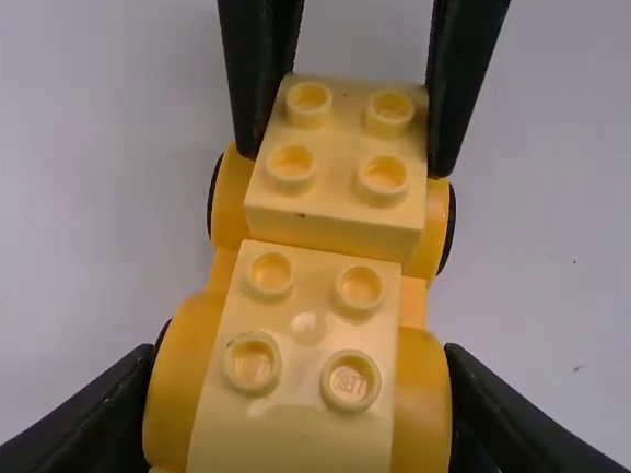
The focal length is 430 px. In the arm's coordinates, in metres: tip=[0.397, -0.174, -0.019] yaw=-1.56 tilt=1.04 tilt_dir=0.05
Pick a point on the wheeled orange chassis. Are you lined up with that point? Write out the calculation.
Wheeled orange chassis: pixel (188, 397)
Where the gripper would land if lowered straight down: (292, 369)
Offset right in the picture: about -0.017 m
Offset up in the picture: about -0.009 m
Picture right, in the arm's axes = (cos(yaw), sin(yaw)) = (cos(-1.56), sin(-1.56)) = (0.011, -1.000)
Picture up, in the arm's axes = (-sin(yaw), cos(yaw)) = (1.000, 0.011)
Move = offset right * picture right + offset up * picture up = -0.017 * (0.011, -1.000) + (-0.009) * (1.000, 0.011) = (-0.009, 0.017) m
Goal = tip + move = (0.397, -0.174) + (-0.009, 0.017) = (0.388, -0.157) m
Length of the move = sqrt((-0.009)^2 + 0.017^2) = 0.019 m
Lined up (within 0.02 m)? 0.019 < 0.02, so yes
